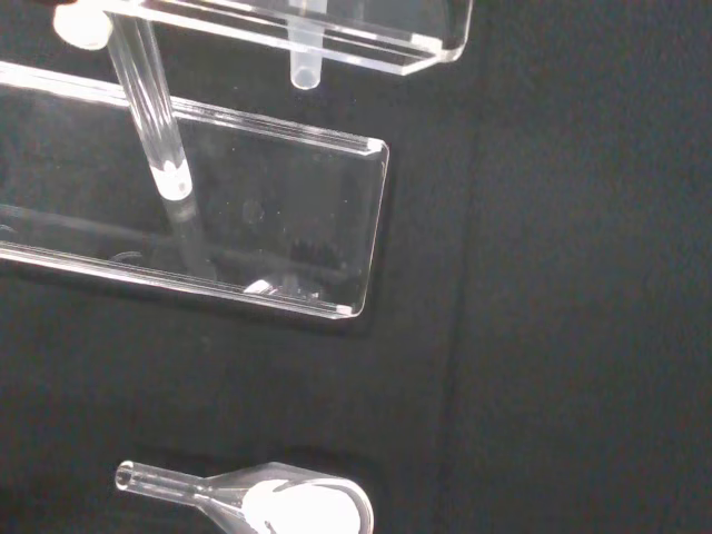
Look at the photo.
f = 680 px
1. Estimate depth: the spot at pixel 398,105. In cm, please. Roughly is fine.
about 37cm
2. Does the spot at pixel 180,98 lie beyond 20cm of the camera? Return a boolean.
true
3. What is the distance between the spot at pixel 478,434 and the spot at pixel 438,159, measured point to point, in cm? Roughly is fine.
about 14cm
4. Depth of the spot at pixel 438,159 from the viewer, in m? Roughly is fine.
about 0.36m
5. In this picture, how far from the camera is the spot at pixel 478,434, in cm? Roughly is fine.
about 31cm
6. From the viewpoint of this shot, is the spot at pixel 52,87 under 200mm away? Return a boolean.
false
